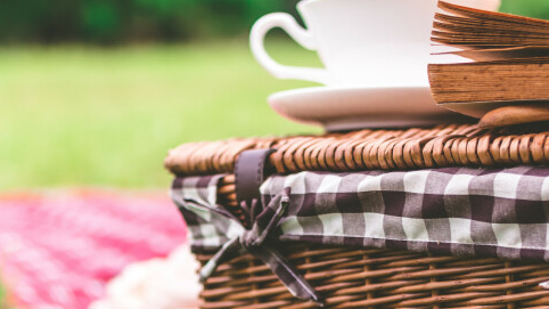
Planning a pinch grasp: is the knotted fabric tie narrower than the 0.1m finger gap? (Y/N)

Y

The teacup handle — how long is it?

0.049m

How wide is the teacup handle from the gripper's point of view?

0.030m

